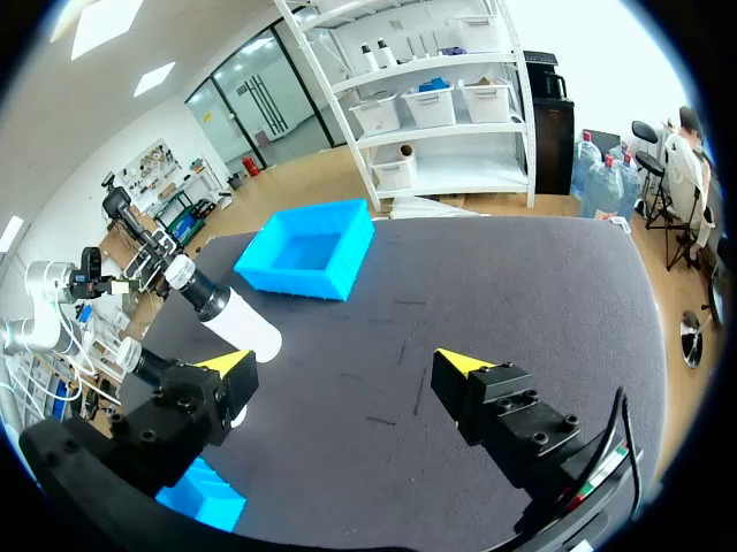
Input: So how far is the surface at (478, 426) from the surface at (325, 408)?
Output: 25 cm
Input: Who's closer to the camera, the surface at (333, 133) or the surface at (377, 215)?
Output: the surface at (377, 215)
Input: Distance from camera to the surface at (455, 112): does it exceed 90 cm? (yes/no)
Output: yes
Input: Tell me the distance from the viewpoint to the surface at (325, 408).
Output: 27 cm
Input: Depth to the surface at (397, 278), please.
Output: 36 cm
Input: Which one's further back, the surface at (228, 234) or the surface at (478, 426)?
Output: the surface at (228, 234)
